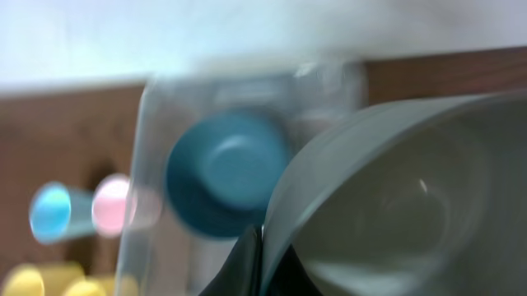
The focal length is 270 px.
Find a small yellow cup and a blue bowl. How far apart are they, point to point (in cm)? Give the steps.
Small yellow cup: pixel (43, 279), depth ≈ 38.3 cm
Blue bowl: pixel (229, 157), depth ≈ 39.9 cm
Gap across the image ≈ 32.1 cm
Depth gap = 39.9 - 38.3 = 1.6 cm
Distance = √(gap across the image² + depth gap²) = √(32.1² + 1.6²) = 32.1 cm
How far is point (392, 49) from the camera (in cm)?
41.5
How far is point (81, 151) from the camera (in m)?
0.529
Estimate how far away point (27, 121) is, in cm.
58.8
